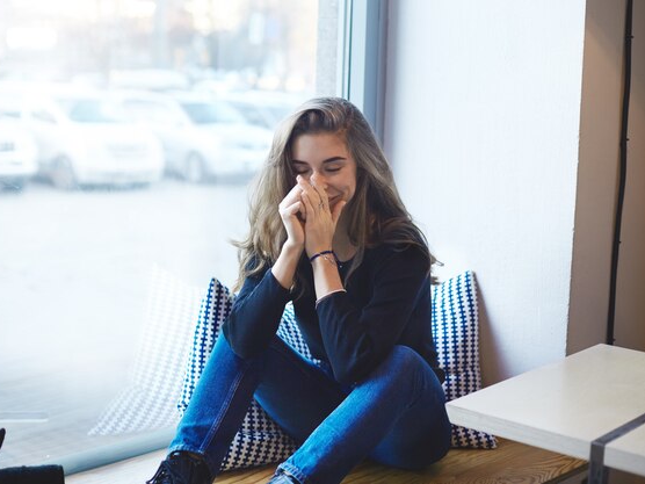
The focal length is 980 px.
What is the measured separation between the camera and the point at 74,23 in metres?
2.27

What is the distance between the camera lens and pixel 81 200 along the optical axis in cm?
236

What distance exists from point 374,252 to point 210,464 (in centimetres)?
59

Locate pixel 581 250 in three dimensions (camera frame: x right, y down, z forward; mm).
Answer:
(670, 21, 2519)

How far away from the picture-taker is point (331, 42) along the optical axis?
9.44 feet

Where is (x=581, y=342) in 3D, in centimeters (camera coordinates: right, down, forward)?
(69, 27, 258)

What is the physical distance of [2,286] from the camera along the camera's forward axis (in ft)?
7.35

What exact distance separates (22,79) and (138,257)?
21.1 inches

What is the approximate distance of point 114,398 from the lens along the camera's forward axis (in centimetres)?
250

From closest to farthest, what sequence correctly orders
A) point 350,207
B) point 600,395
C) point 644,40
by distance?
point 600,395
point 350,207
point 644,40

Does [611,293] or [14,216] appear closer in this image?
[14,216]

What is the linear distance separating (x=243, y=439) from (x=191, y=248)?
0.56 m

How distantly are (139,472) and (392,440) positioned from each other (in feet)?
2.08

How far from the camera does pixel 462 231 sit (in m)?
2.74

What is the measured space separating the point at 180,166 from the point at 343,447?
0.97 meters

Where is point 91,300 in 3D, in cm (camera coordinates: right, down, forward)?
(-57, 14, 240)

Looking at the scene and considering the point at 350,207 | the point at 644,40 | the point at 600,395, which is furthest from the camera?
the point at 644,40

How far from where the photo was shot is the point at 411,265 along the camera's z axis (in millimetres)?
2147

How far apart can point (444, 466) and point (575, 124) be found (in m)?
0.91

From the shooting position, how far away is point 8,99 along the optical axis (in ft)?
7.17

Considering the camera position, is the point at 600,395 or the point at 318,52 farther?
the point at 318,52

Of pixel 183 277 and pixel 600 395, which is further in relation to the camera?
pixel 183 277

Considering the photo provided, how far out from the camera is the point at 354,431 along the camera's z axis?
1907 millimetres
